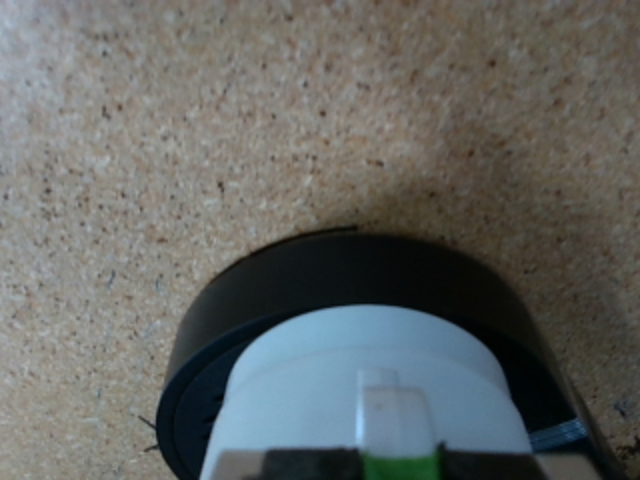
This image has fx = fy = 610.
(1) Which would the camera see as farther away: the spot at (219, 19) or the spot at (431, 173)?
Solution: Looks like the spot at (431, 173).
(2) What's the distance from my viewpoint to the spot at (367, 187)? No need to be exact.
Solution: About 16 centimeters.
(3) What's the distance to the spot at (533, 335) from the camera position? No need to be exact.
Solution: I'd say 17 centimeters.
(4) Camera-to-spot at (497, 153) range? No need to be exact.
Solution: Around 16 centimeters.
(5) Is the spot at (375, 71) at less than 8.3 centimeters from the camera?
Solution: no
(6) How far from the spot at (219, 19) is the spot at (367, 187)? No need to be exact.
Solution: They're about 6 centimeters apart.
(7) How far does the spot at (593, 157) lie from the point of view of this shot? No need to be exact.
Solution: Depth: 16 centimeters.
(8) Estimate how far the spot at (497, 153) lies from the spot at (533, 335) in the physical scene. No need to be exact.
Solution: approx 5 centimeters
